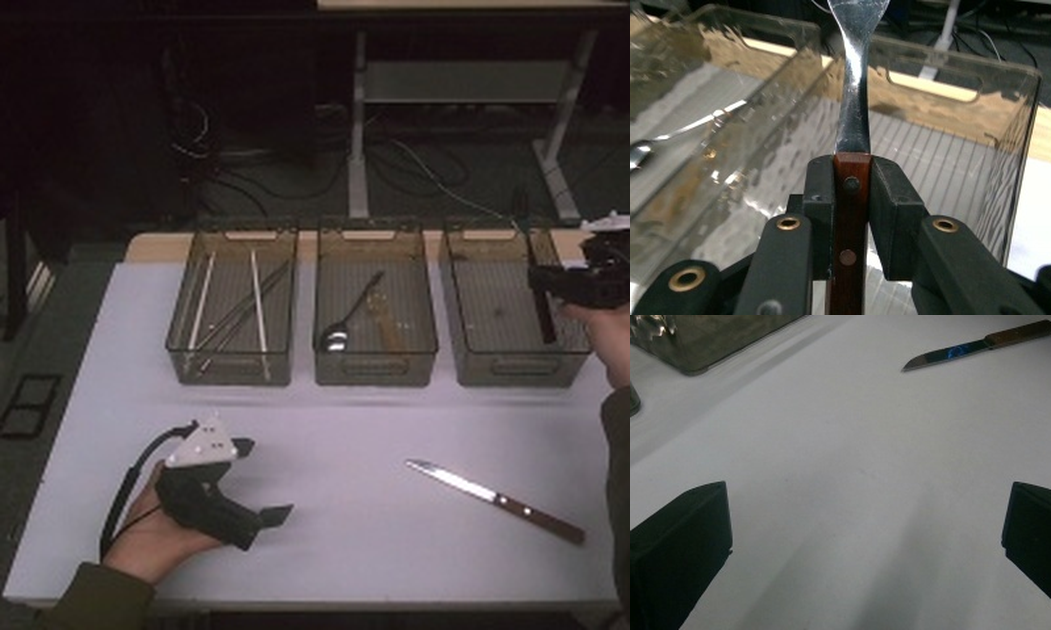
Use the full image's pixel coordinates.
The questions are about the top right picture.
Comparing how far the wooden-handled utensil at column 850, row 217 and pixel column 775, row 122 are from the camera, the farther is pixel column 775, row 122.
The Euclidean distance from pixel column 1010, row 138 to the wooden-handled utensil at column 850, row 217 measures 19.2 cm.
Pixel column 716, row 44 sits 35.1 cm from the camera.
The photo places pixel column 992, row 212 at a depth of 19.3 cm.
